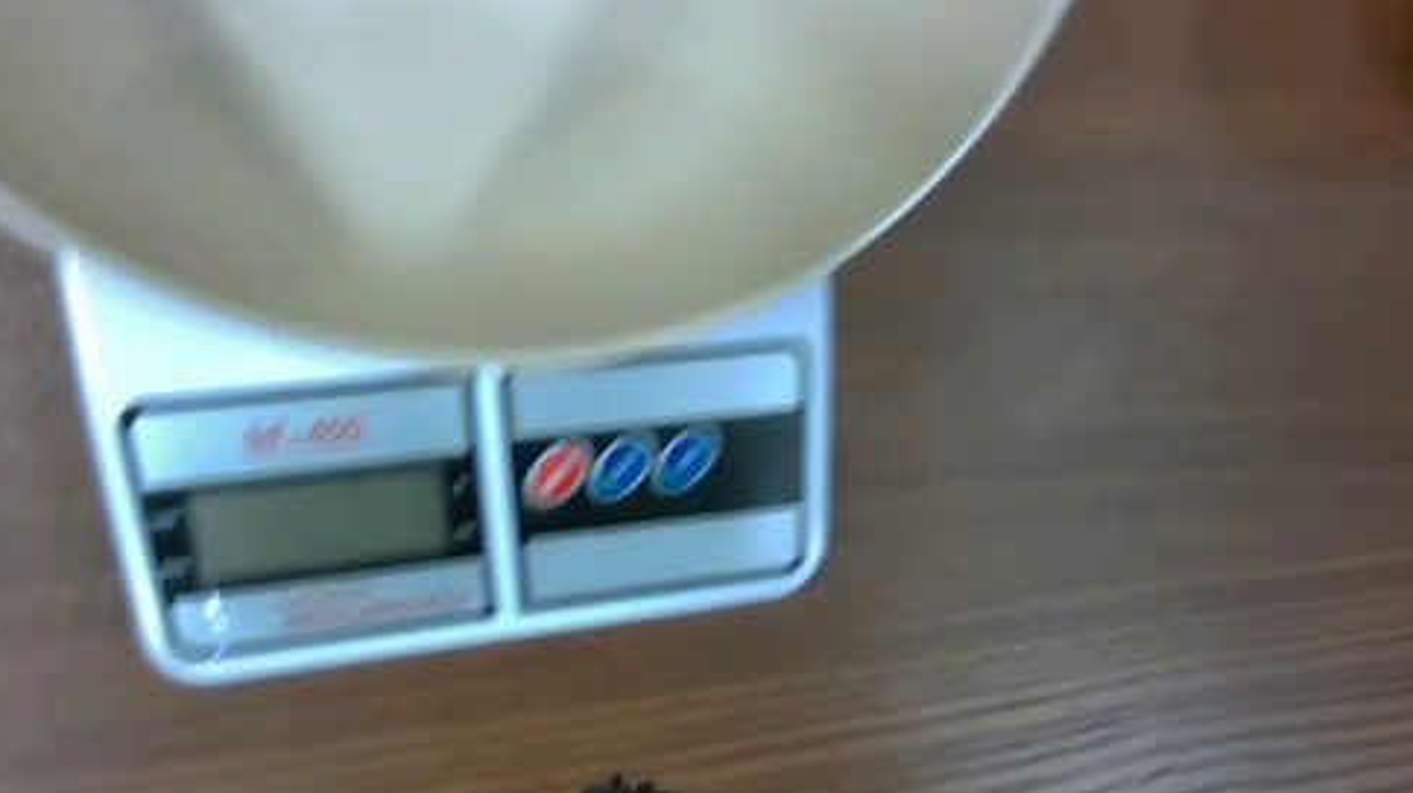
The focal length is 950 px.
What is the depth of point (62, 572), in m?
0.203
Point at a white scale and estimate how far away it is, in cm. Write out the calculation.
Pixel: (378, 510)
Edge pixels: (99, 468), (826, 496)
Size in the image = sqrt((826 - 99)^2 + (496 - 468)^2) = 728 px
Physical size ≈ 15.3 cm
Depth = focal length * physical size / size in the image = 950 * 15.3 / 728 = 20.0 cm
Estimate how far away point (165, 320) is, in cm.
17.8
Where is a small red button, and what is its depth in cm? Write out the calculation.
Pixel: (560, 472)
Edge pixels: (528, 504), (585, 446)
Size in the image = sqrt((585 - 528)^2 + (504 - 446)^2) = 81 px
Physical size ≈ 1.8 cm
Depth = focal length * physical size / size in the image = 950 * 1.8 / 81 = 21.1 cm
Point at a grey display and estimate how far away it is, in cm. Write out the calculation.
Pixel: (294, 528)
Edge pixels: (194, 540), (447, 511)
Size in the image = sqrt((447 - 194)^2 + (540 - 511)^2) = 255 px
Physical size ≈ 5.1 cm
Depth = focal length * physical size / size in the image = 950 * 5.1 / 255 = 19.0 cm
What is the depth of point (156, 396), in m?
0.181
